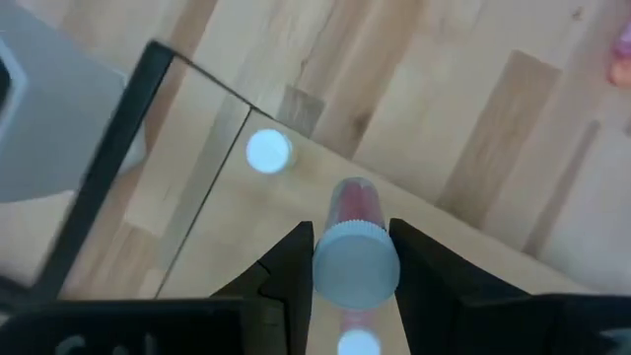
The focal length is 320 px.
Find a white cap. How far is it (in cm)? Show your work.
Location: (268, 151)
Opposite edges: (246, 151), (291, 151)
Apparent span = 291 - 246 = 45 px
Actual span ≈ 2.7 cm
Depth = focal length × actual span / apparent span = 320 × 2.7 / 45 = 19.2 cm
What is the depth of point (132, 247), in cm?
31.4
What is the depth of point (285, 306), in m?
0.063
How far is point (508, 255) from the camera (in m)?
0.250
